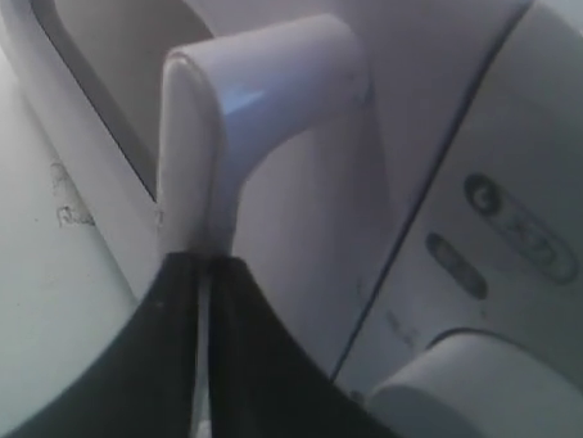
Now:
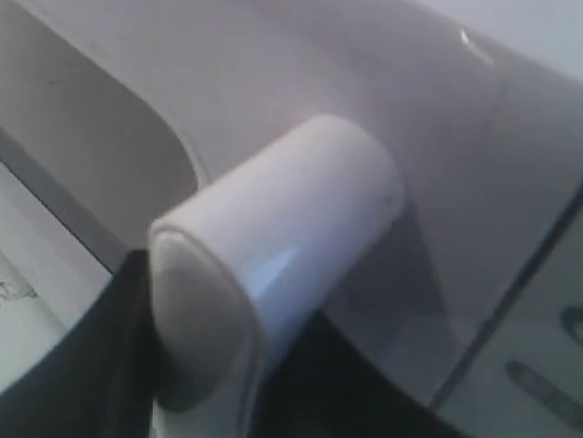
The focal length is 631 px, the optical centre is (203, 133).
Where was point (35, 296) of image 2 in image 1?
[93, 224]
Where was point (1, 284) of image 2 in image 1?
[67, 208]
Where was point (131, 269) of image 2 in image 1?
on the gripper
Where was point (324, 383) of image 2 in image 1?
on the gripper
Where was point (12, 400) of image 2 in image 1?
on the gripper
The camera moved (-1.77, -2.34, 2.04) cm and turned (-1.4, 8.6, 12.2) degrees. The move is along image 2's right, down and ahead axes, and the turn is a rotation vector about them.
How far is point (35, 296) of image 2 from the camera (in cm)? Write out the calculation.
Match in image 1: (93, 224)
Lens distortion: small
Corrected for the turn = (93, 224) rotated by (1.4, -8.6, -12.2) degrees = (15, 244)
Disparity in y = 244 - 296 = -52 px
Pixels from centre = 244 - 133 = 111 px
Depth = (focal length × move down - pixels from centre × move ahead) / disparity = (631 × (-2.34) - 111 × 2.04) / (-52) = (-1476.54 - 226.44) / (-52) = -1702.98 / (-52) = 32.7 cm
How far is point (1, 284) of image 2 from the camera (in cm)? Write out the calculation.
Match in image 1: (67, 208)
Lens distortion: small
Corrected for the turn = (67, 208) rotated by (1.4, -8.6, -12.2) degrees = (-16, 234)
Disparity in y = 234 - 284 = -50 px
Pixels from centre = 234 - 133 = 101 px
Depth = (focal length × move down - pixels from centre × move ahead) / disparity = (631 × (-2.34) - 101 × 2.04) / (-50) = (-1476.54 - 206.04) / (-50) = -1682.58 / (-50) = 33.7 cm
